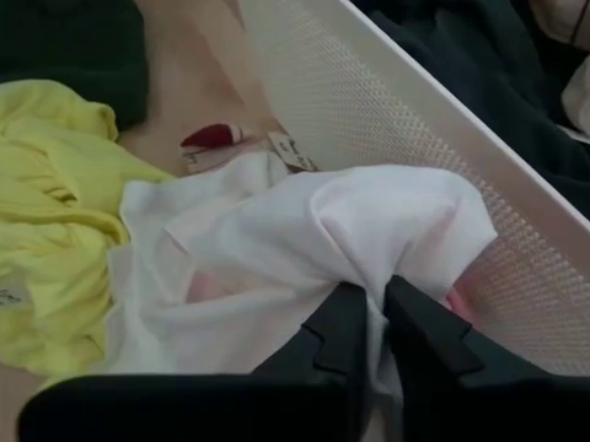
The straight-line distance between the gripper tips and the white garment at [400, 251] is 1.4 centimeters.
